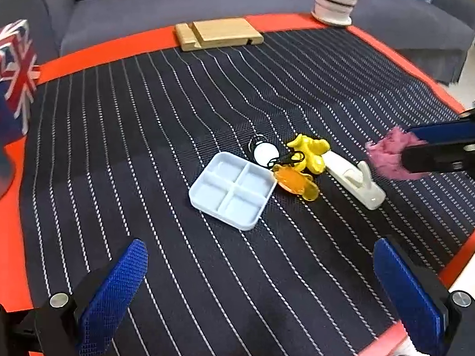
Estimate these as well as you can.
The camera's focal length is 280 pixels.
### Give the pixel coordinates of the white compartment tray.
232,190

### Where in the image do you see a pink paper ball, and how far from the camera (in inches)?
387,154, 7.0 inches

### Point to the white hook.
355,176

